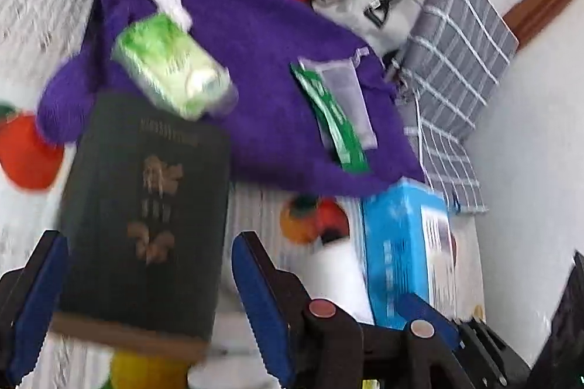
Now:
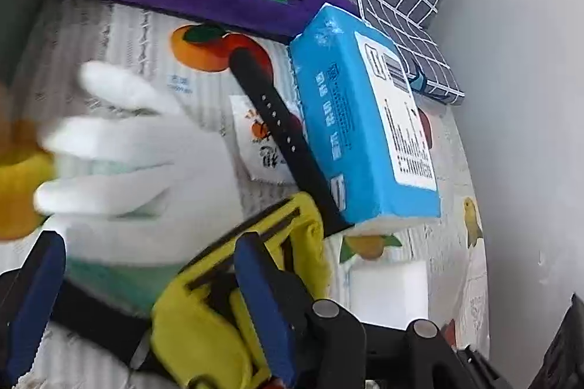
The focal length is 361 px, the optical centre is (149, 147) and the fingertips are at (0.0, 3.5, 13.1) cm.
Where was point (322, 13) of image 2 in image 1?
[398, 190]
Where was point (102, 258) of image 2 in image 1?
out of view
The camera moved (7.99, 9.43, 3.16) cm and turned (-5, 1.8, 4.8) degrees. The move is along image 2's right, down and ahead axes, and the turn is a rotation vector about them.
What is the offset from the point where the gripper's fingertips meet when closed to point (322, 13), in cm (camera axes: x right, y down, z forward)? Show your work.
Same point in image 1: (398, 190)
Lens distortion: too large to triangulate
Depth: about 22.9 cm
Right of the camera: about 12.6 cm
Down from the camera: about -9.8 cm
From the fingertips = (right, down, depth) - fingertips = (12.6, -9.8, 22.9) - (0.0, 3.5, 13.1) = (12.6, -13.3, 9.8) cm
Between the fingers? no
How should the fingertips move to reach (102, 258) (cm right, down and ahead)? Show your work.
Same point in image 1: out of view, so can't triangulate
Depth: about 14.9 cm
Right of the camera: about -2.0 cm
Down from the camera: about 4.8 cm
From the fingertips = (right, down, depth) - fingertips = (-2.0, 4.8, 14.9) - (0.0, 3.5, 13.1) = (-2.0, 1.3, 1.8) cm
Between the fingers? maybe
